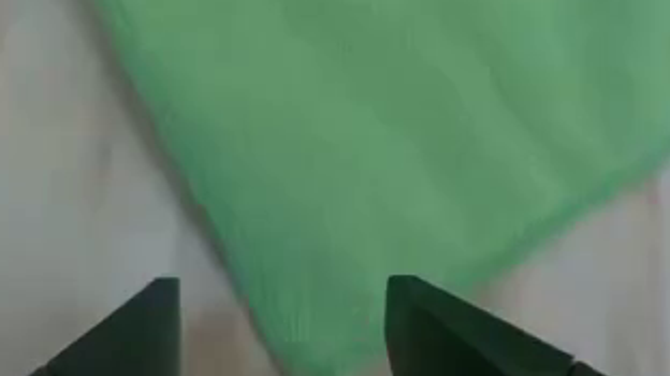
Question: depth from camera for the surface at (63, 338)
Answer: 13.4cm

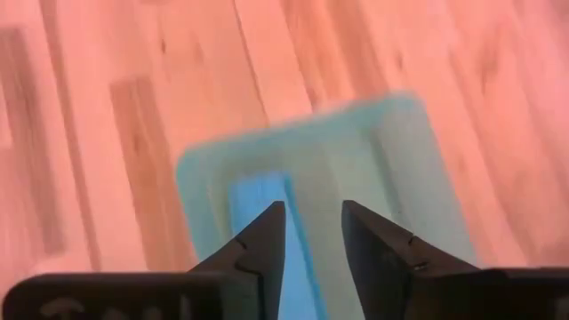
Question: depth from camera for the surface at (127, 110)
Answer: 25.9cm

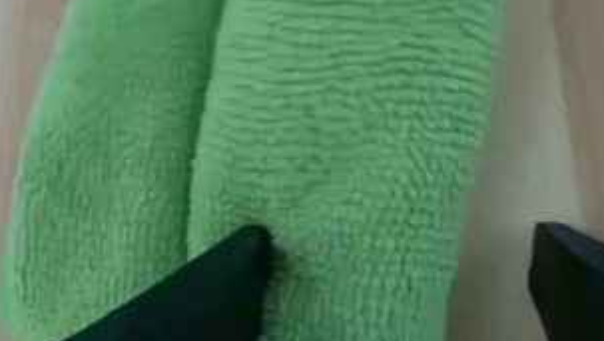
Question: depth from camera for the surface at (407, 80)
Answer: 10.0cm

